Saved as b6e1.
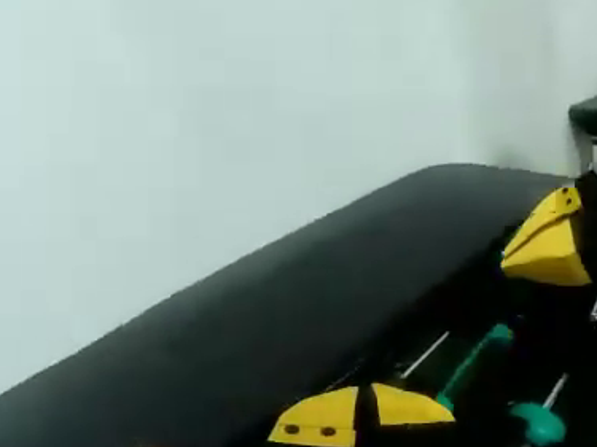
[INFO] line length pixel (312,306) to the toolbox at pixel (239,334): 58 mm
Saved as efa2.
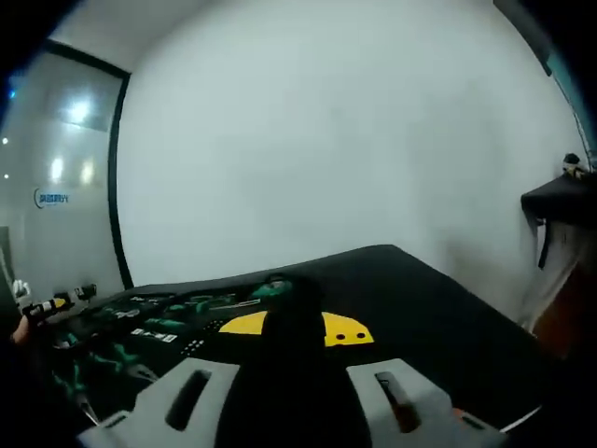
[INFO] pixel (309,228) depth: 581 mm
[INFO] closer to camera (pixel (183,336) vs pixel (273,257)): Pixel (183,336)
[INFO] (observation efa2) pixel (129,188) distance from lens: 750 mm
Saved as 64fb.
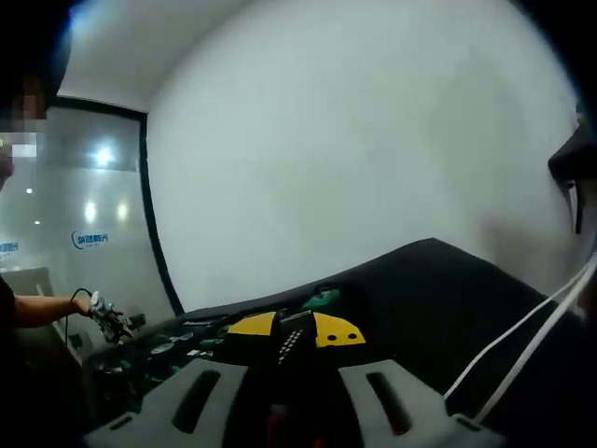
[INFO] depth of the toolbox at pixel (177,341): 285 mm
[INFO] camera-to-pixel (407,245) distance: 506 mm
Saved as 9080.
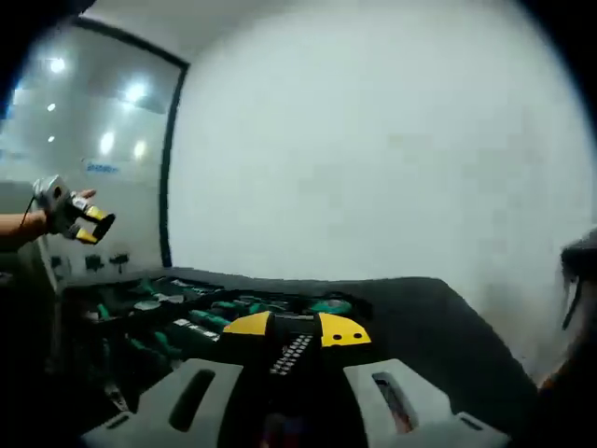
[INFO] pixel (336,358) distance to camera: 64 mm
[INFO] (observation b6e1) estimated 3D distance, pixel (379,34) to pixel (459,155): 270 mm
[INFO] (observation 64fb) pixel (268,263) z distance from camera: 691 mm
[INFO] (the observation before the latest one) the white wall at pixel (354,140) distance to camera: 543 mm
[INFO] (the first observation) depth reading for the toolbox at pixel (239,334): 235 mm
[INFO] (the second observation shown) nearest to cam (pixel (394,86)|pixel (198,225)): Pixel (394,86)
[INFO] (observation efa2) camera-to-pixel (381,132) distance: 513 mm
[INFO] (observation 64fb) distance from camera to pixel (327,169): 584 mm
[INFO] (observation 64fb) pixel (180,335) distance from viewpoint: 323 mm
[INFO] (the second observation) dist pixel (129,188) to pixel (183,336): 995 mm
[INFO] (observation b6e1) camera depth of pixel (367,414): 92 mm
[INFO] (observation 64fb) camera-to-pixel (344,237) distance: 582 mm
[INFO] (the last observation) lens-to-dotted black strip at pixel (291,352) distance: 165 mm
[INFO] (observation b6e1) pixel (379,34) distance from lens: 435 mm
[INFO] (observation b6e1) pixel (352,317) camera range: 205 mm
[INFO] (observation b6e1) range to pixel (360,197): 472 mm
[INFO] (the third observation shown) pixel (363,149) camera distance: 536 mm
